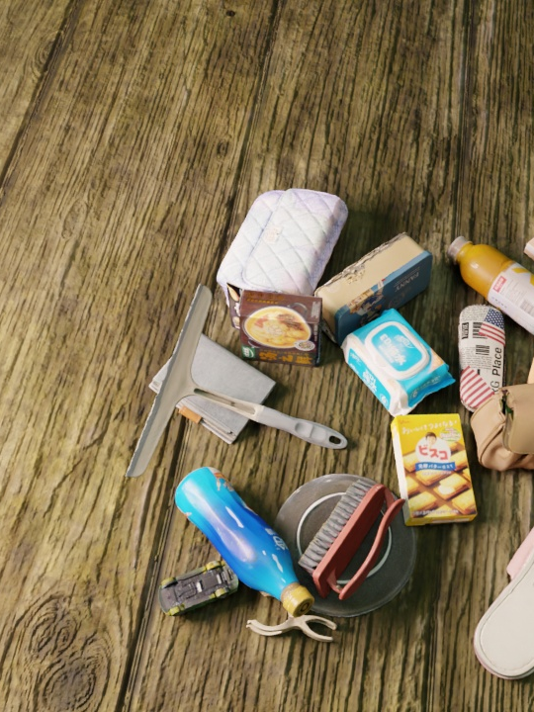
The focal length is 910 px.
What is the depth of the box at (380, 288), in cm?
124.4
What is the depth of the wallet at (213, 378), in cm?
117.1
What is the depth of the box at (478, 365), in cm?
123.5
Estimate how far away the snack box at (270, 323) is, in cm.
118.3
